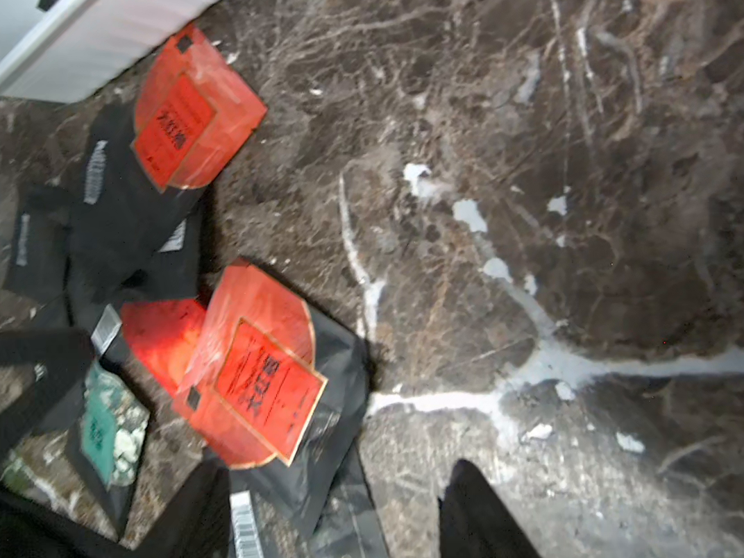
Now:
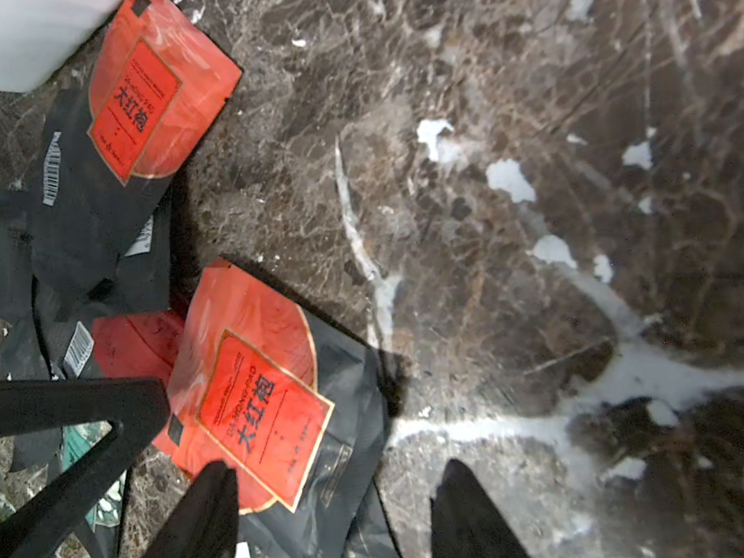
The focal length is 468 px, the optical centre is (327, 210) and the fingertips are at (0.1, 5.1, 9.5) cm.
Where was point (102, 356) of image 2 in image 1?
[131, 335]
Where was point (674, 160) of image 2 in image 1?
[581, 211]
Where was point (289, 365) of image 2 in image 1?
[293, 347]
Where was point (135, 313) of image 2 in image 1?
[164, 300]
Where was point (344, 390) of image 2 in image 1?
[336, 369]
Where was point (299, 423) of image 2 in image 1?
[298, 394]
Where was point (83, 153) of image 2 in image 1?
[126, 162]
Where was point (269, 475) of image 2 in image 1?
[271, 435]
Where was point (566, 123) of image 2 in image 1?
[511, 176]
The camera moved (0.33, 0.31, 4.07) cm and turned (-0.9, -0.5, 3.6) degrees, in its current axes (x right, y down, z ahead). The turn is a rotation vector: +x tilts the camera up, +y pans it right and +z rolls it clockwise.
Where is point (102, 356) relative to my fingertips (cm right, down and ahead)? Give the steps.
Same point in image 1: (131, 335)
Lens distortion: small
With the camera's turn undone = (131, 335) rotated by (0.9, 0.5, -3.6) degrees = (145, 339)
Parallax in x = 145 - 102 = 43 px
Pixels from centre = 145 - 327 = -182 px
Depth = (focal length * move right - pixels from centre * move ahead) / parallax = (468 * 0.33 - (-182) * 4.07) / 43 = (154.44 - (-740.74)) / 43 = 895.18 / 43 = 20.8 cm
Right of the camera: about -10.0 cm
Down from the camera: about 6.1 cm
Offset = (right, down, depth) - fingertips = (-10.0, 6.1, 20.8) - (0.1, 5.1, 9.5) = (-10.1, 1.0, 11.3) cm
Would closing now pinch that exact spot? no
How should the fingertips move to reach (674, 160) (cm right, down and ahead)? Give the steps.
Same point in image 1: (581, 211)
Lens distortion: small
With the camera's turn undone = (581, 211) rotated by (0.9, 0.5, -3.6) degrees = (586, 187)
Parallax in x = 586 - 674 = -88 px
Pixels from centre = 586 - 327 = 259 px
Depth = (focal length * move right - pixels from centre * move ahead) / parallax = (468 * 0.33 - 259 * 4.07) / (-88) = (154.44 - 1054.13) / (-88) = -899.69 / (-88) = 10.2 cm
Right of the camera = (x - centre x) * depth / focal length = (674 - 327) * 10.2 / 468 = 7.6 cm
Down from the camera = (y - centre y) * depth / focal length = (160 - 210) * 10.2 / 468 = -1.1 cm
Offset = (right, down, depth) - fingertips = (7.6, -1.1, 10.2) - (0.1, 5.1, 9.5) = (7.5, -6.2, 0.7) cm
Would closing now pinch that exact spot? no
